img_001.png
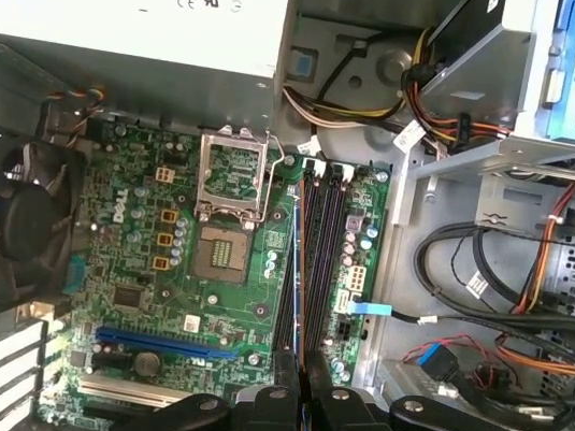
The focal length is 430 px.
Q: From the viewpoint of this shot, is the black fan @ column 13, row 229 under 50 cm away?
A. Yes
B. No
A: A
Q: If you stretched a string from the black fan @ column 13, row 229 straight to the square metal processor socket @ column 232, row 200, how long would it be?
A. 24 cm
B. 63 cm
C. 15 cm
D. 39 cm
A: C
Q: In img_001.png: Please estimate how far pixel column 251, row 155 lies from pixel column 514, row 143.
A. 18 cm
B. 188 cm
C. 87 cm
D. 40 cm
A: A
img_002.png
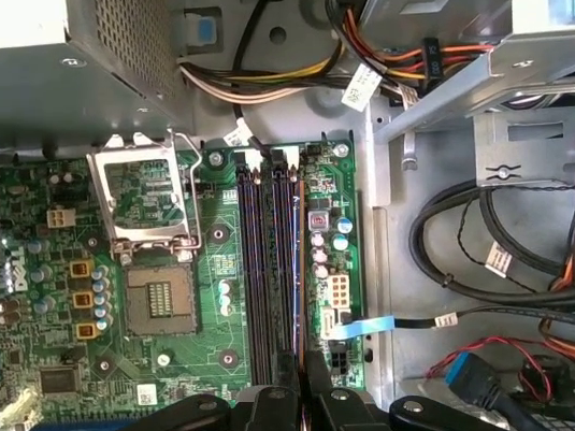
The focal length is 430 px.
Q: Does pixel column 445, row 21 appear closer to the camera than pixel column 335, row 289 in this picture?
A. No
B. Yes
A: B
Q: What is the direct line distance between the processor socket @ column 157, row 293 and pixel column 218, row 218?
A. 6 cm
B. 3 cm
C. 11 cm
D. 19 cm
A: A
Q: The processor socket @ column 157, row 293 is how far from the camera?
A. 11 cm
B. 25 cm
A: B
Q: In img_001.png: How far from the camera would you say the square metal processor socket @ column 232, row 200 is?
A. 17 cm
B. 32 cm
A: B
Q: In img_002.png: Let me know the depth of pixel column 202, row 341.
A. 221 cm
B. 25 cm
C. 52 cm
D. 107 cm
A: B
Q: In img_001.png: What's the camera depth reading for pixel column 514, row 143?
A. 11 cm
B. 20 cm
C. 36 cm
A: B
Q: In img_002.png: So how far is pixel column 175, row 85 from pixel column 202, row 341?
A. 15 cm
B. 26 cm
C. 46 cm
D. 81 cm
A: A
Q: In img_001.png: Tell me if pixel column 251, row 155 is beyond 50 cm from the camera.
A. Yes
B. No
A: B
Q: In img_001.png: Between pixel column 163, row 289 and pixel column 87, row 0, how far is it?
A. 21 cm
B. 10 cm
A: A
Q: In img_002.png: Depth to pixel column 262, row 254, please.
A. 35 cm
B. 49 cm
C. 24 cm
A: C
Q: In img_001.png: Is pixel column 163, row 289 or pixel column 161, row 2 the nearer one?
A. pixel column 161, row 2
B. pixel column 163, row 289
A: A
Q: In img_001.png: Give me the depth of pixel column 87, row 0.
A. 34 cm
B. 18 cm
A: B
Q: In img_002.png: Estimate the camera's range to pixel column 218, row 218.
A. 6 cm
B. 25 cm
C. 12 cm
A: B
